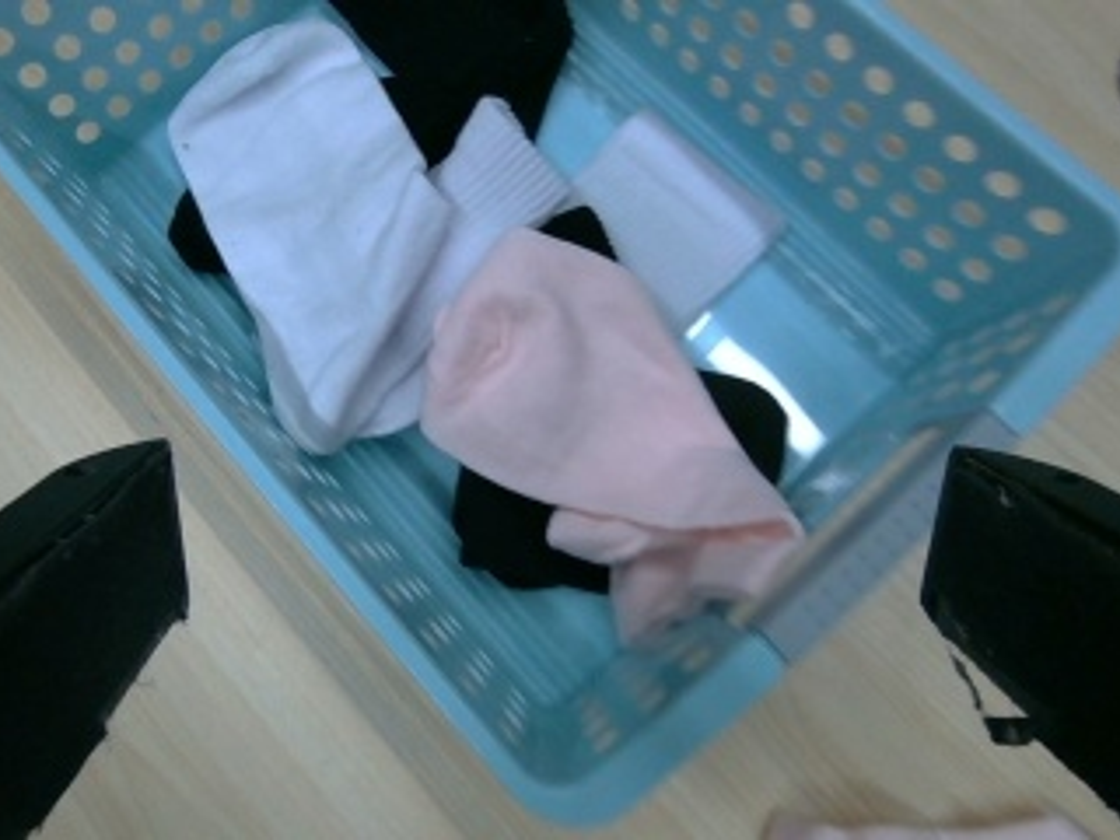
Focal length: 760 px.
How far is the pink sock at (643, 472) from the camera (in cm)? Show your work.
Actual size: about 12.0 cm
Edge pixels: (466, 288), (760, 593)
Size in pixels = sqrt((760 - 466)^2 + (593 - 288)^2) = 424 px
Distance = focal length * actual size / size in pixels = 760 * 12.0 / 424 = 21.5 cm
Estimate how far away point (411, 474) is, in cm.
26.8
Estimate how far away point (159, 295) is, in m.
0.238
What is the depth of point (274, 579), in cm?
26.6
